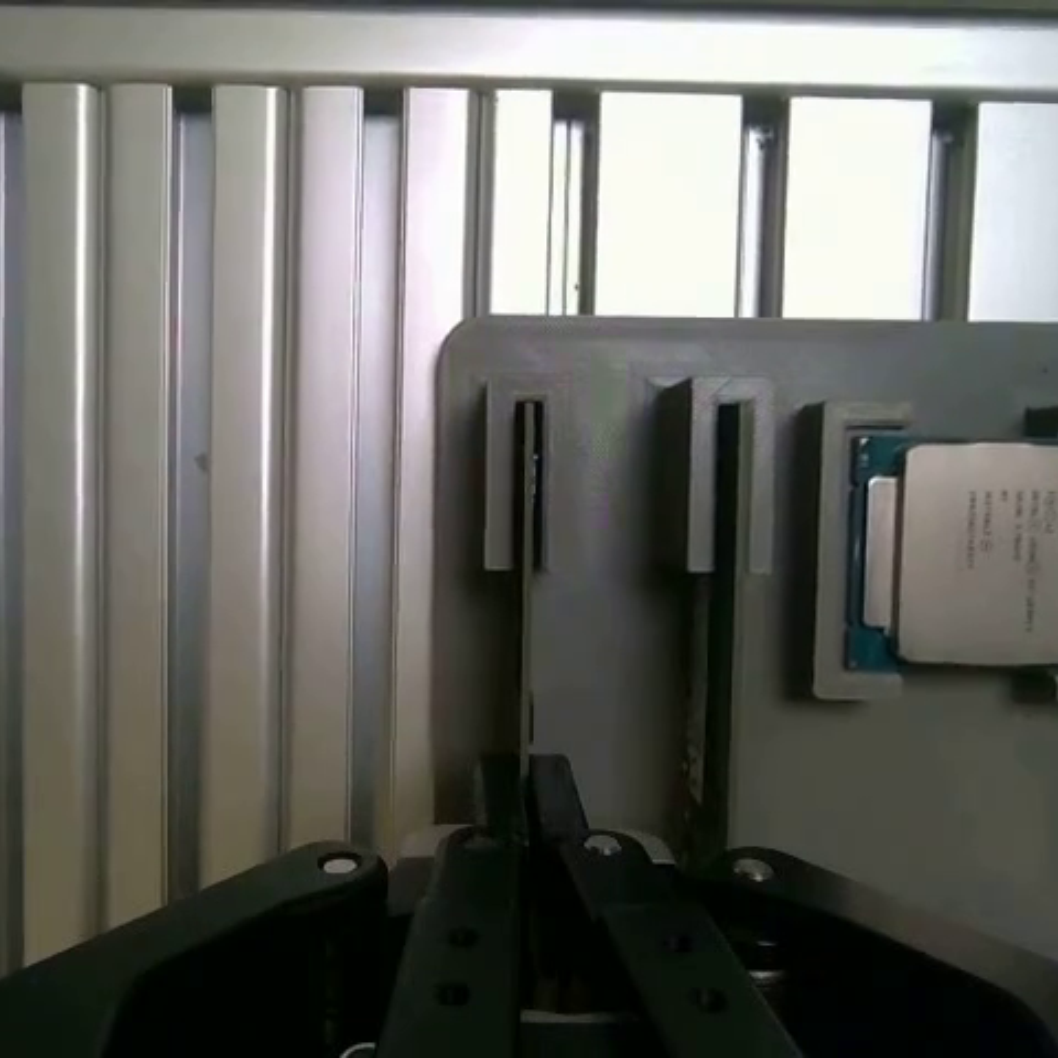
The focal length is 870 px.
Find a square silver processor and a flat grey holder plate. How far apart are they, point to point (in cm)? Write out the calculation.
Square silver processor: pixel (990, 552), depth ≈ 16.1 cm
Flat grey holder plate: pixel (605, 660), depth ≈ 17.7 cm
Gap across the image ≈ 7.3 cm
Depth gap = 17.7 − 16.1 = 1.6 cm
Straight-line distance = √(gap across the image² + depth gap²) = √(7.3² + 1.6²) = 7.5 cm
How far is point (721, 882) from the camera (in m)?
0.100
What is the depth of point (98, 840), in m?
0.188
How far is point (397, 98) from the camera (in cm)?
18.4
